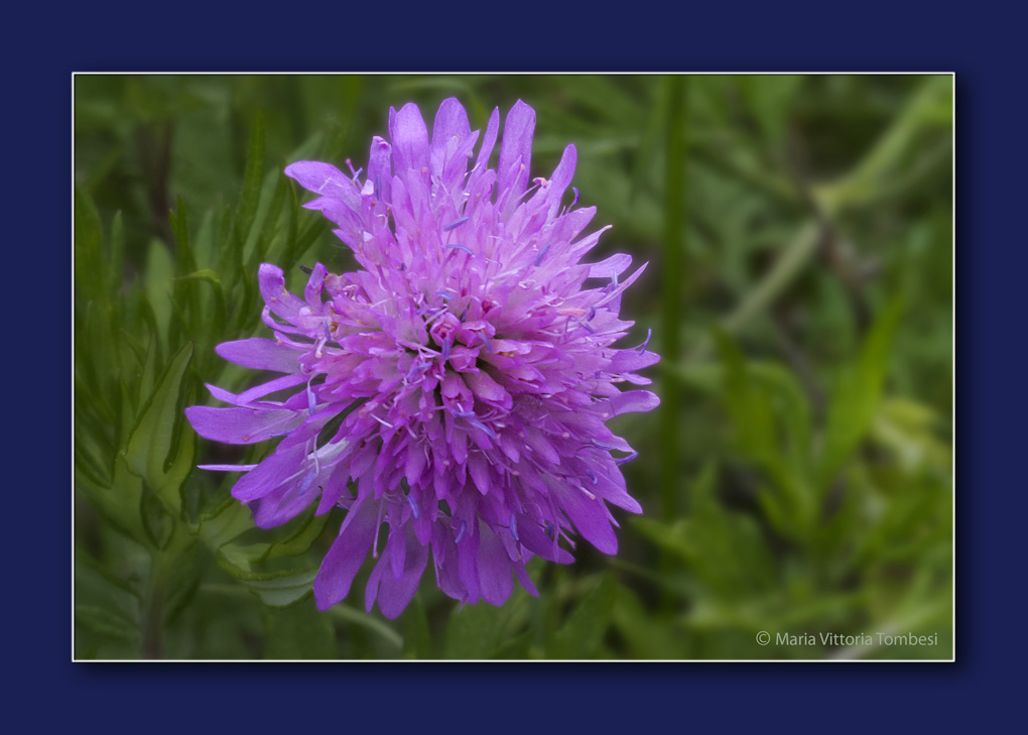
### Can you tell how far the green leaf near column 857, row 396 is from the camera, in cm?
16.3 centimeters

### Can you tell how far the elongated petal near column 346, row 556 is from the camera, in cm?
11.5 centimeters

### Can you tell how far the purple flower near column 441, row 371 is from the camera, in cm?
10.7 centimeters

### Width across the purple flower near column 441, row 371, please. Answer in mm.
35 millimeters

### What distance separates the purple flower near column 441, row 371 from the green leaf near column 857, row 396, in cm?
6.8 centimeters

